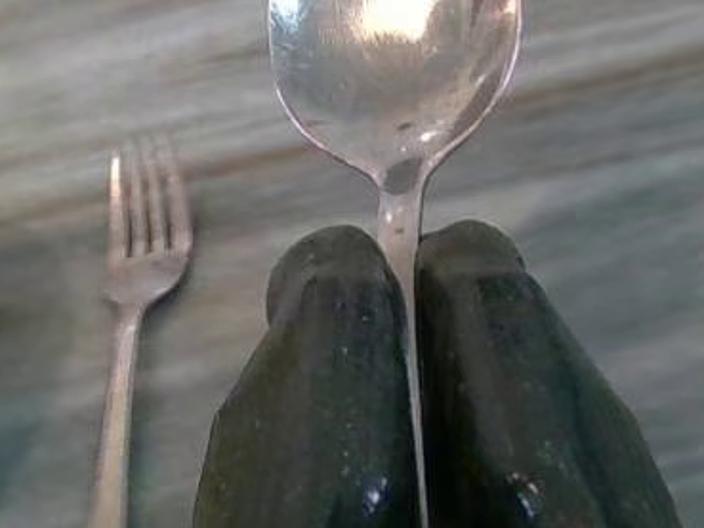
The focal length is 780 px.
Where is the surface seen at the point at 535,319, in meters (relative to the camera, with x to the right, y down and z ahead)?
(0.017, 0.005, 0.075)

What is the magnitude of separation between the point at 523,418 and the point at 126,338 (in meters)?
0.13

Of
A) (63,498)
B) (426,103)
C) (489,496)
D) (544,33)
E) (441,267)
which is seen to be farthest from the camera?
(544,33)

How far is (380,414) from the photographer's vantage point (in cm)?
6.5

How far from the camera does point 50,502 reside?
0.15m

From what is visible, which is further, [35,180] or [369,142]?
[35,180]

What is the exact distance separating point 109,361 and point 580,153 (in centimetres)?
12.5

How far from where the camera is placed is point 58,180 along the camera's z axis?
0.759 ft

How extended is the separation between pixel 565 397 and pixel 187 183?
168 mm

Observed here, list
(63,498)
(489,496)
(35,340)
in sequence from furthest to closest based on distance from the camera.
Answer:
1. (35,340)
2. (63,498)
3. (489,496)

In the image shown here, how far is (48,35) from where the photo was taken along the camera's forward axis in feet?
1.07

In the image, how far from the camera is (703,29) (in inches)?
8.94

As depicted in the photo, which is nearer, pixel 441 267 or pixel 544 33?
pixel 441 267

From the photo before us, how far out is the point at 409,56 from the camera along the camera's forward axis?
0.372 feet

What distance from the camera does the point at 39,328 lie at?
0.598 feet

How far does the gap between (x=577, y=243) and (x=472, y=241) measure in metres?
0.08

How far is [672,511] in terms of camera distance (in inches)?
2.50

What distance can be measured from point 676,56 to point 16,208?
0.20 metres

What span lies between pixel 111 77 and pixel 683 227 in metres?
0.21

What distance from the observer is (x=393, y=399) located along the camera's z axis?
0.07m

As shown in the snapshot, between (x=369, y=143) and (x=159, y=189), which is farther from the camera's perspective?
(x=159, y=189)

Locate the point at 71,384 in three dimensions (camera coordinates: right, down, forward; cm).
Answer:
(-6.1, 2.6, 16.8)

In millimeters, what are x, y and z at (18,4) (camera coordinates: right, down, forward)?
(-163, -127, 365)
